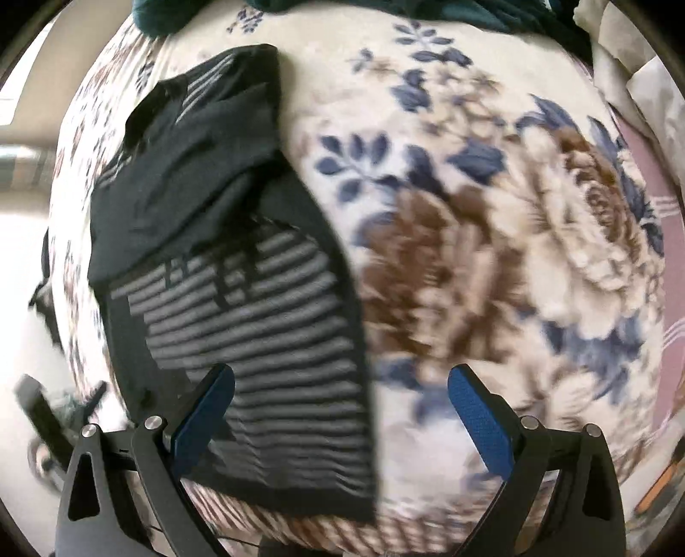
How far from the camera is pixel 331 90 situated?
8.20 inches

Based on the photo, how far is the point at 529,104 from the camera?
12.8 centimetres

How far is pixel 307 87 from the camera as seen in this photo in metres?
0.214

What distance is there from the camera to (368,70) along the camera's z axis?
195mm

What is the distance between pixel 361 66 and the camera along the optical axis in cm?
19.6
